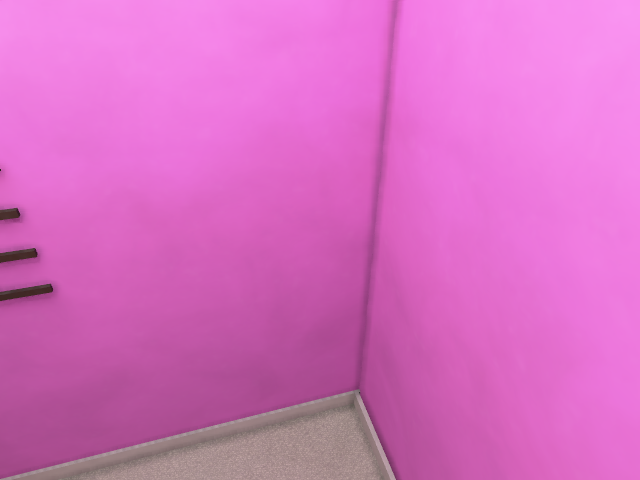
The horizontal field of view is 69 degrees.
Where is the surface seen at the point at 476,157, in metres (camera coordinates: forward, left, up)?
(0.982, -0.332, 0.175)

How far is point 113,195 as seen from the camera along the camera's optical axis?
1.290 metres

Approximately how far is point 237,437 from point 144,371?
1.948 feet

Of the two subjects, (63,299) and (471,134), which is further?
(63,299)

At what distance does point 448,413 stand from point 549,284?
630mm

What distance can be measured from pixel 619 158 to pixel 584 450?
511 mm

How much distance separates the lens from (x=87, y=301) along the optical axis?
1.465 m

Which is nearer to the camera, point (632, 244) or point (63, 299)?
point (632, 244)

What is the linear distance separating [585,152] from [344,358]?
1.484 m

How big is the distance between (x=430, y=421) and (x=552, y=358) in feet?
2.239

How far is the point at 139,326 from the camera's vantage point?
62.32 inches

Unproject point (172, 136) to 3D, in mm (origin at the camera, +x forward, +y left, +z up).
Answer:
(1243, 396, 278)

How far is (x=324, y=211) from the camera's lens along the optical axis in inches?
60.21

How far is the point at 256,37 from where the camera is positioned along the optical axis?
1162 millimetres

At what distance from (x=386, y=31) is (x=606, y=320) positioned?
905 millimetres

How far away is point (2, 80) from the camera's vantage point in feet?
3.473

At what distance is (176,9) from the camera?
107.7 cm

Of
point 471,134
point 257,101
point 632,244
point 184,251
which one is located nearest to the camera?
point 632,244

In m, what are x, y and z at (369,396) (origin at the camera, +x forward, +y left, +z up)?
(2.032, -0.217, -0.686)

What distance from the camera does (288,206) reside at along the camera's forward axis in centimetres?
147.8

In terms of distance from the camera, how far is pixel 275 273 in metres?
1.622

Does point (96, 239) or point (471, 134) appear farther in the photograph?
point (96, 239)

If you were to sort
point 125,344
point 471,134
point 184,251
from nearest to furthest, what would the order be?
point 471,134
point 184,251
point 125,344
